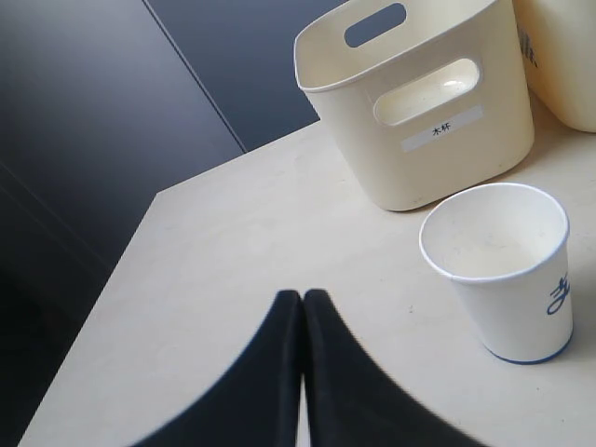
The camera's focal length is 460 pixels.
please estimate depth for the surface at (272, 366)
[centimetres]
7.9 cm, roughly.
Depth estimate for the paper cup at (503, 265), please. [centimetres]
About 30.1 cm.
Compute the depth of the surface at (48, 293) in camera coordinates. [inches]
It's about 54.4 in away.
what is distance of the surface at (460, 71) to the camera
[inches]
It's roughly 22.3 in from the lens.
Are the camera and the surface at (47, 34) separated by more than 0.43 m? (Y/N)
Y
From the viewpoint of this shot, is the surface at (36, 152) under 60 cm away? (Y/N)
N
